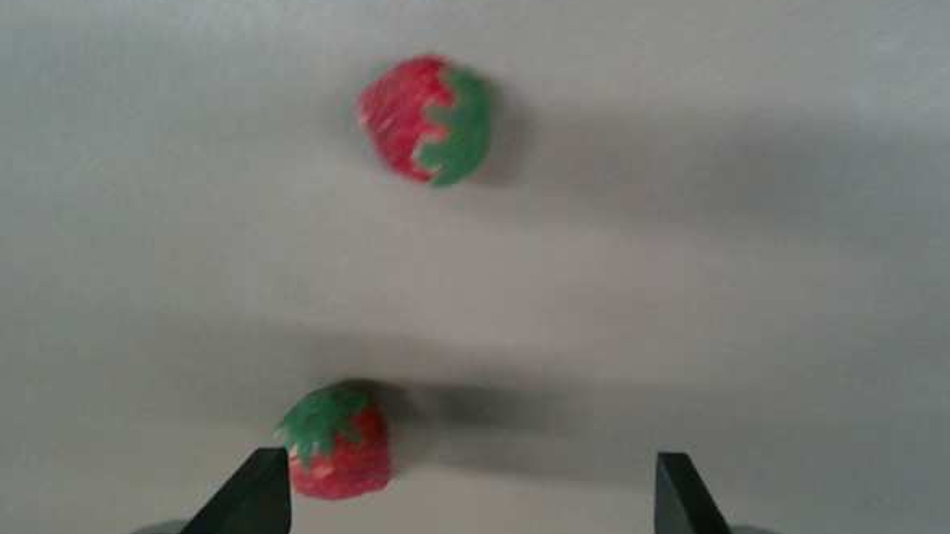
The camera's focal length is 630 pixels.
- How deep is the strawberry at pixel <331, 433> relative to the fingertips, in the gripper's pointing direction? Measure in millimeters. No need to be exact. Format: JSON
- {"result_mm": 12}
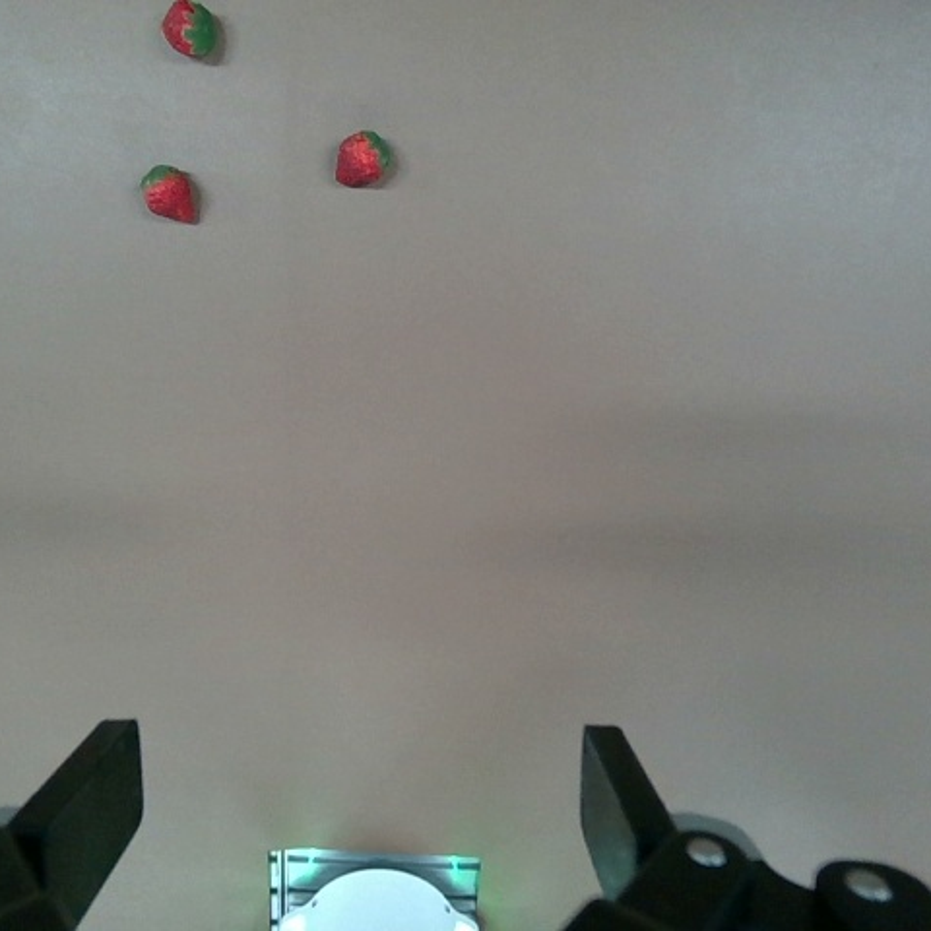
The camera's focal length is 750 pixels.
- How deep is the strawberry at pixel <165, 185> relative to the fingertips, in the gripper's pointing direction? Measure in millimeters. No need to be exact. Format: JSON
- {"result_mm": 355}
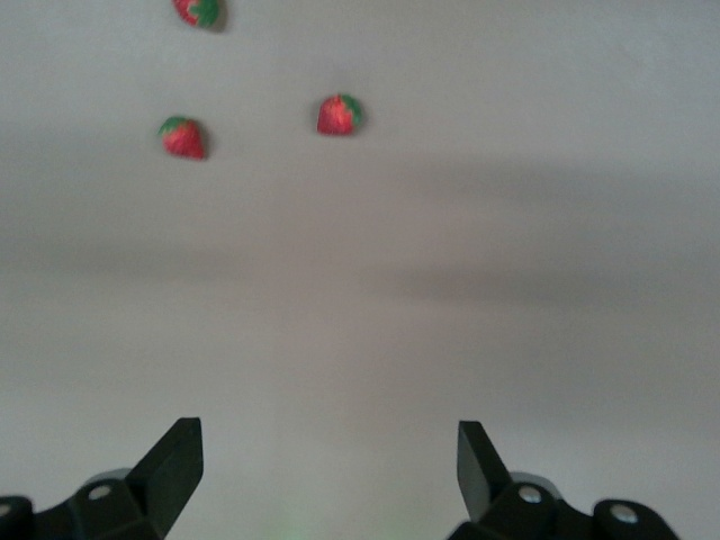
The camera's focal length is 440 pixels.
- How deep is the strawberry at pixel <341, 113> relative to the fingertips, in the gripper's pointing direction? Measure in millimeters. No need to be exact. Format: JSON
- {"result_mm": 203}
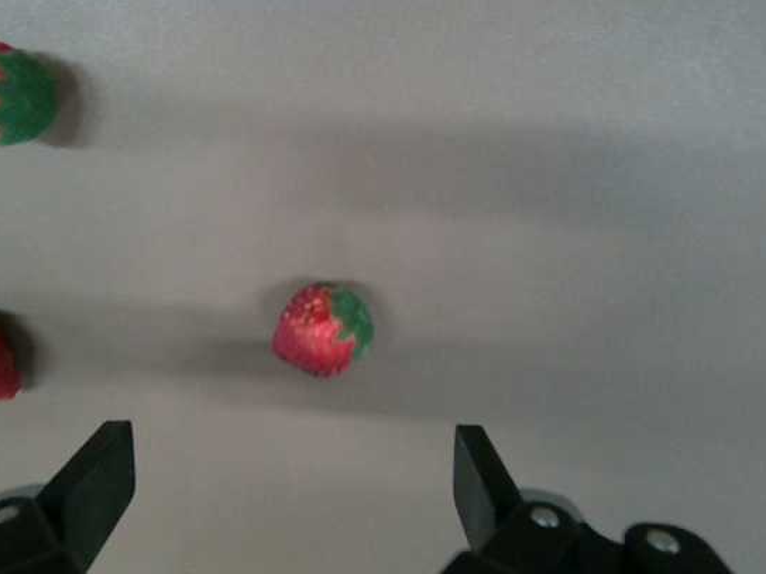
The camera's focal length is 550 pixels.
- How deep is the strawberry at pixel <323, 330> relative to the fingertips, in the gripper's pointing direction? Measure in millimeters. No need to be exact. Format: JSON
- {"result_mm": 28}
